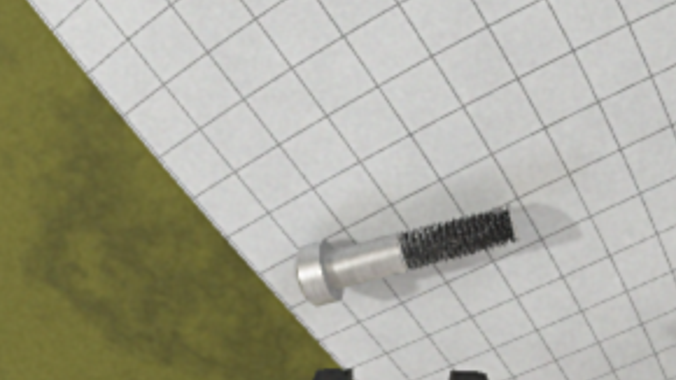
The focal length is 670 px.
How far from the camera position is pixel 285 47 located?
0.564 ft

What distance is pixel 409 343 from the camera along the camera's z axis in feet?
0.715

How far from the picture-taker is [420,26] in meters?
0.165

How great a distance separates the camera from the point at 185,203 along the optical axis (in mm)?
200

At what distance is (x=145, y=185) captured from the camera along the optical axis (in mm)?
198

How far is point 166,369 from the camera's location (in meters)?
0.238

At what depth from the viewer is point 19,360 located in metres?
0.247

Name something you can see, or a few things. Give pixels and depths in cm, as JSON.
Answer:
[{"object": "bolt", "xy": [397, 252], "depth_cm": 18.3}]
